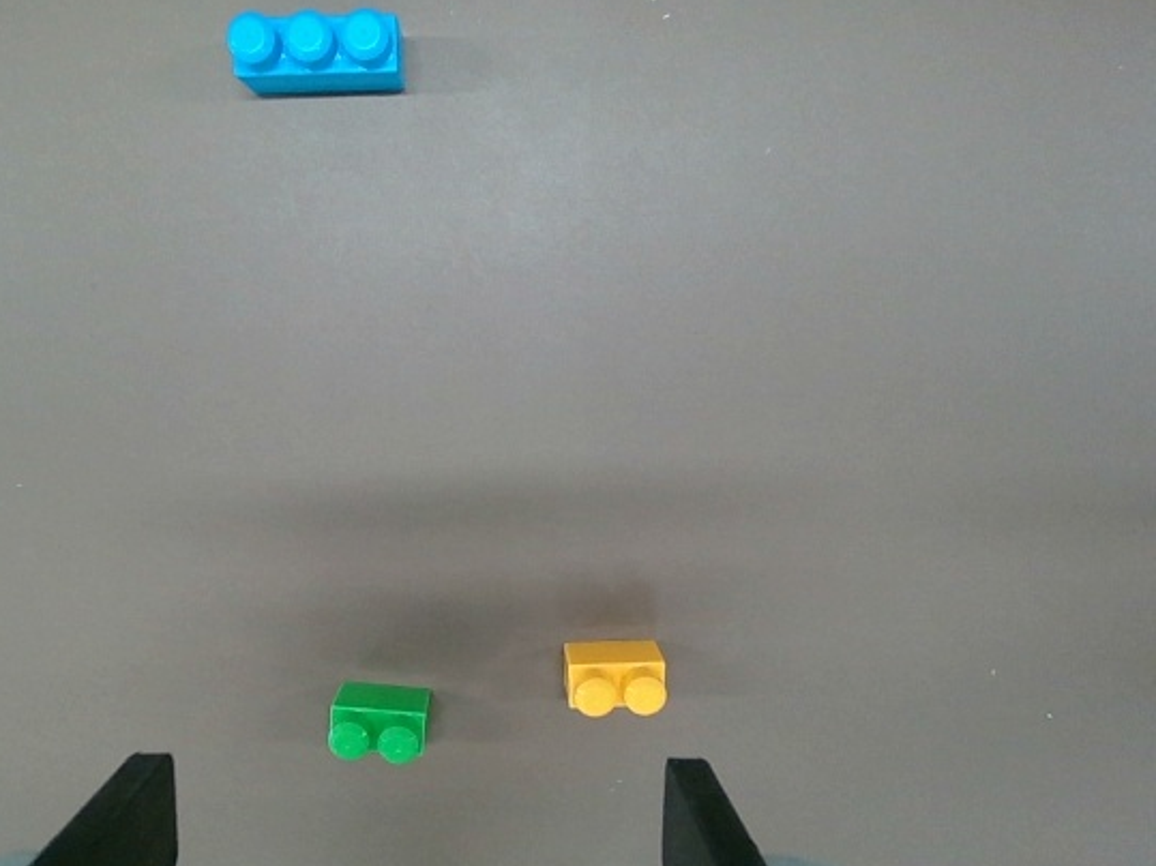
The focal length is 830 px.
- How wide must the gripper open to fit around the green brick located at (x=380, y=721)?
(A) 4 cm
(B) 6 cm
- B
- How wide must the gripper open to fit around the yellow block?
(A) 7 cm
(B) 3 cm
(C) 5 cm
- C
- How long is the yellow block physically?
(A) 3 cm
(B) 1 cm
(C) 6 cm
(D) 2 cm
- C
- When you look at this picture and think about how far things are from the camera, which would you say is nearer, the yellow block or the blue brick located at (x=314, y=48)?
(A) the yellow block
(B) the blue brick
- B
